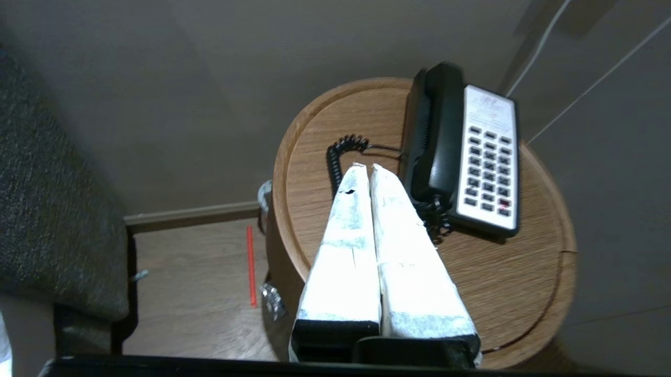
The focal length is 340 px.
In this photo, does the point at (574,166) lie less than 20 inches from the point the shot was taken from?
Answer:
nope
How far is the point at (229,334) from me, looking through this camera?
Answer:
34.3 inches
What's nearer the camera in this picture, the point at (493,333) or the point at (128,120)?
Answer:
the point at (493,333)
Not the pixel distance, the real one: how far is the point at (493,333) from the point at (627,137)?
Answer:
27.8 inches
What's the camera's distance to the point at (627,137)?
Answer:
30.7 inches
